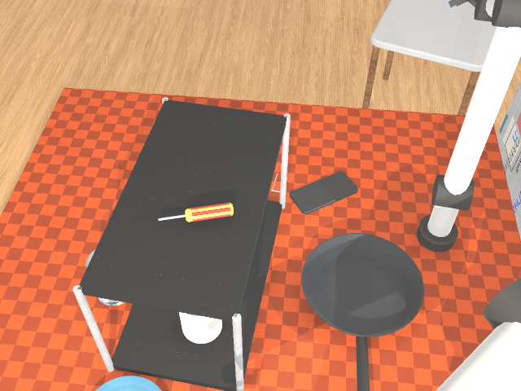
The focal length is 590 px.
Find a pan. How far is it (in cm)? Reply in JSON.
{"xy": [362, 290], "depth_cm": 120.2}
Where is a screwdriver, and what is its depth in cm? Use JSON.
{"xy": [205, 213], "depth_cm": 95.8}
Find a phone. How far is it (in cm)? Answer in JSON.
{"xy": [323, 192], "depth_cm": 136.8}
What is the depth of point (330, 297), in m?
1.190
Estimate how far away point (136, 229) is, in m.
0.961
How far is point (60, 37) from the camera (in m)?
3.045
